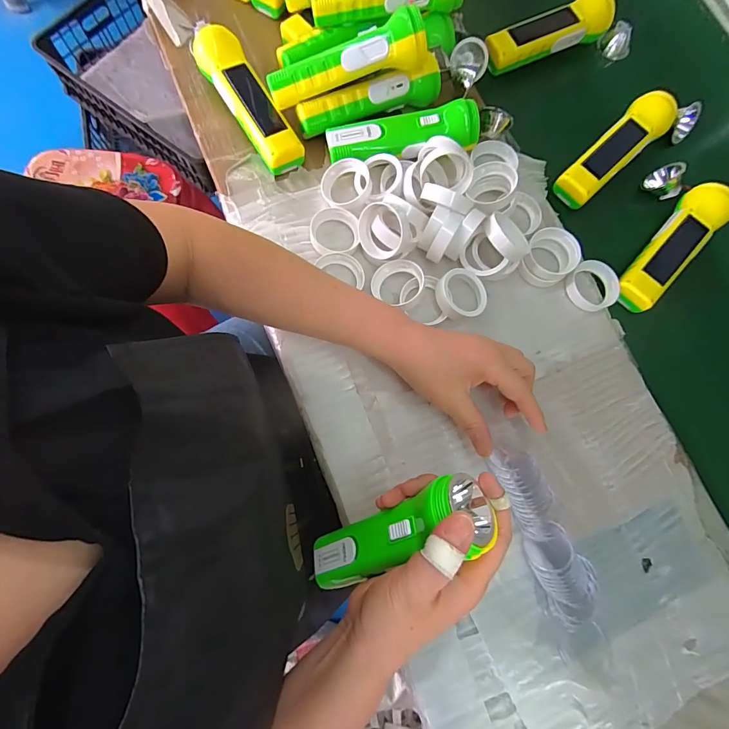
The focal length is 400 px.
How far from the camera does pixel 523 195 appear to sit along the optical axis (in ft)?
1.384

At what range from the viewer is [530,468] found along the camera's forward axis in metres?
0.370

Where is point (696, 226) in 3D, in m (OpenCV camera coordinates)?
(0.333, -0.139, 0.397)

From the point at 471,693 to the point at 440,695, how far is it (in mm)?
26

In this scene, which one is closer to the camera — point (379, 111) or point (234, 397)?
point (234, 397)

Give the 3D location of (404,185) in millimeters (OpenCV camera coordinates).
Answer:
(41, -181, 400)

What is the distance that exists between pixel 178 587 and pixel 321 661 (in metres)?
0.155

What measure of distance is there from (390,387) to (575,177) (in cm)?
29.7

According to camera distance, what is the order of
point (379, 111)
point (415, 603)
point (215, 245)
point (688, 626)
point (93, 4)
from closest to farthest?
point (415, 603) → point (215, 245) → point (688, 626) → point (379, 111) → point (93, 4)

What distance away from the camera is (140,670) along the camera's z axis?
0.155 meters

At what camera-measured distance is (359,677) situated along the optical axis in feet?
0.806

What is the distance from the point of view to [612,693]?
33.1 cm

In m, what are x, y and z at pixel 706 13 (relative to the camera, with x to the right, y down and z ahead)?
(0.420, -0.431, 0.486)

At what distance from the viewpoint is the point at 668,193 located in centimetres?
43.1

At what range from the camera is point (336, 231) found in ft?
1.384

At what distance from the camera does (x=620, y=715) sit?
327 mm

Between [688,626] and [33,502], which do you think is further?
[688,626]

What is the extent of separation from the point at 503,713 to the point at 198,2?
0.797 m

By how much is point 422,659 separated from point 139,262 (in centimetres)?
37.8

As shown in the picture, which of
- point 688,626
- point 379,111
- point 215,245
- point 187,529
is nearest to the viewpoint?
point 187,529

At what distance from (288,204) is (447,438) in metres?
0.292

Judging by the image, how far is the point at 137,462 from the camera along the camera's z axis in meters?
0.175

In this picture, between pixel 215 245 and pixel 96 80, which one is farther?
pixel 96 80
